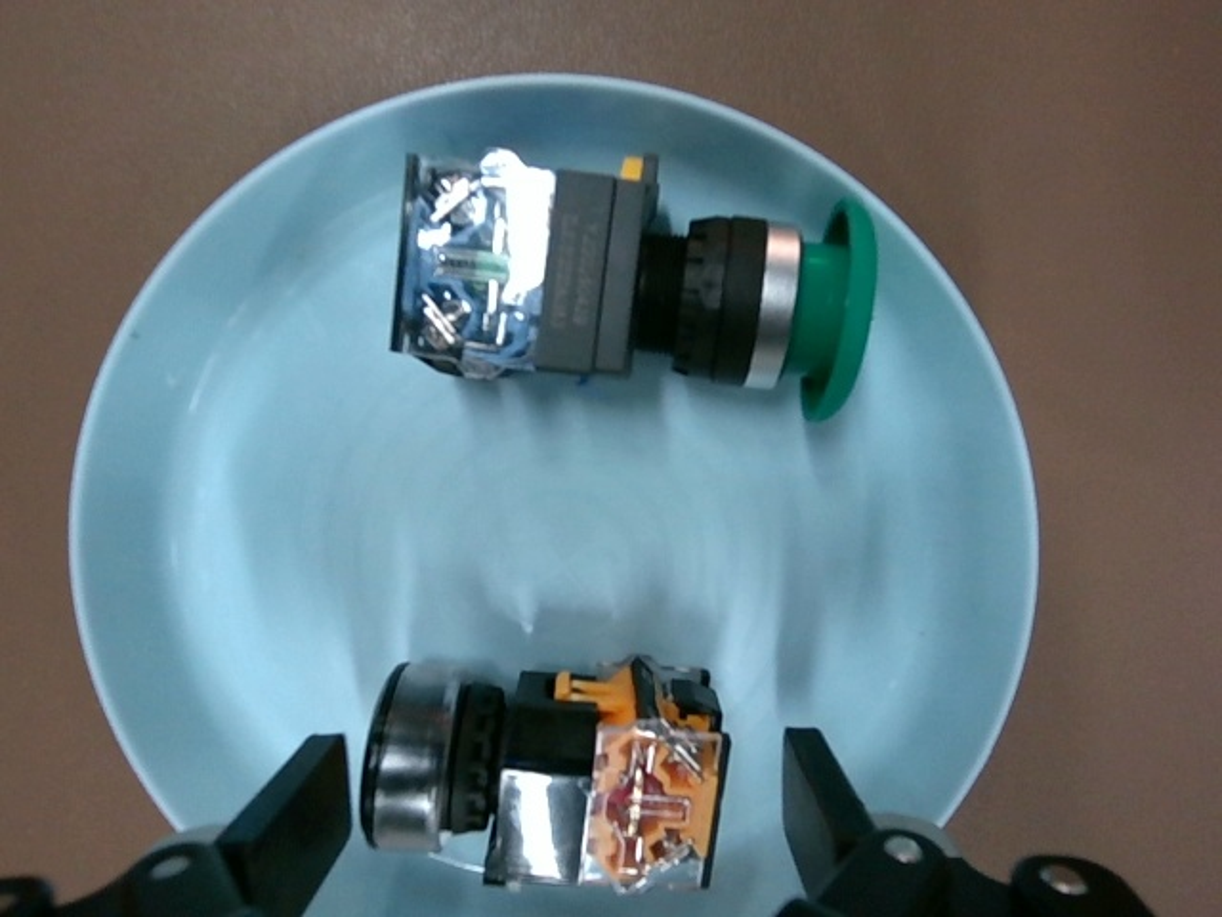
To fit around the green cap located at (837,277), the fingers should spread 12 mm.
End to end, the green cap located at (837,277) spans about 37 mm.
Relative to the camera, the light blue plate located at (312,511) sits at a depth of 158 mm.
